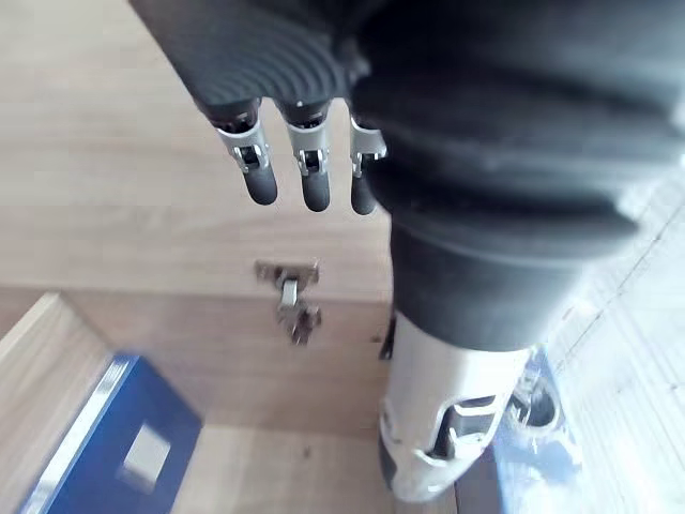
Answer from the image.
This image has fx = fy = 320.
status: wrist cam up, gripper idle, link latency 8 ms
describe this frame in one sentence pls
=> A robot hand with black and silver fingers hangs over a light wood cabinet with a metal hinge and a blue item inside.
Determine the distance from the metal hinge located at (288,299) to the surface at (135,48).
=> 0.192 m
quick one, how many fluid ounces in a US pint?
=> There are 16 US fluid ounces in a US pint.
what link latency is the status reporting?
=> The reported link latency is 8 ms.
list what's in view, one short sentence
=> A black and silver robot hand, a metal hinge, light wood panels, and a blue object with a pale square on it.
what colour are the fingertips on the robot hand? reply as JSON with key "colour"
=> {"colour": "black"}
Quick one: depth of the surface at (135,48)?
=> I'd estimate 0.191 m.
